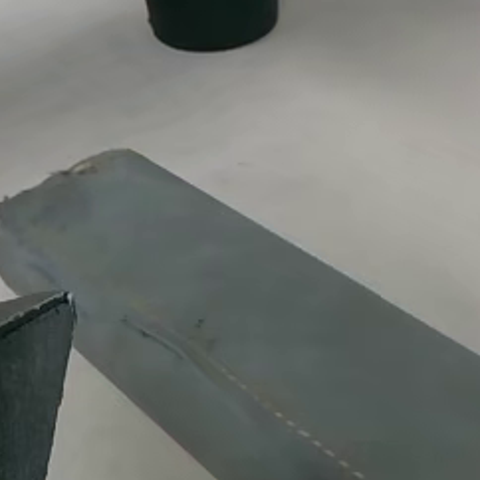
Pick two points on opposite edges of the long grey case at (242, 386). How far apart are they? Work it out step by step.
Real span ≈ 5.3 cm
Endpoints: (191, 452), (334, 270)
Span in pixels = √((334 - 191)² + (452 - 270)²) = 231 px
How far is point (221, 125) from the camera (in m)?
0.286
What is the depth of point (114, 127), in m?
0.292
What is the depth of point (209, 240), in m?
0.192
